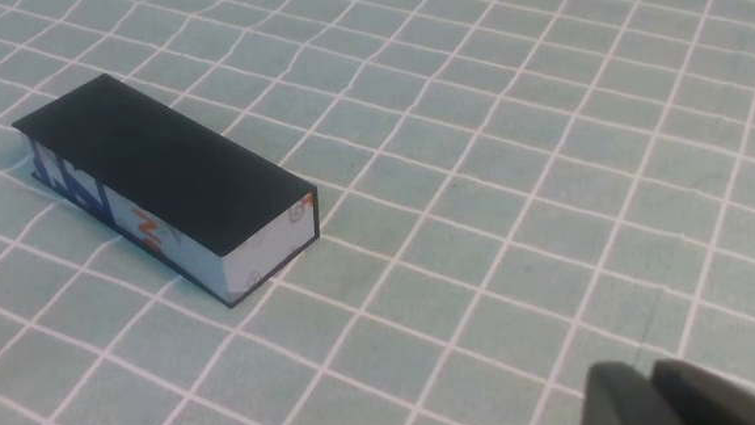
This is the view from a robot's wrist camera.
Find the true width of the case @ (x=157, y=179). Report lengths in millimeters. Reply in plain English. Looks like 75 millimeters.
Depth reading at the case @ (x=157, y=179) in millimeters? Reply in plain English. I'd say 414 millimeters.
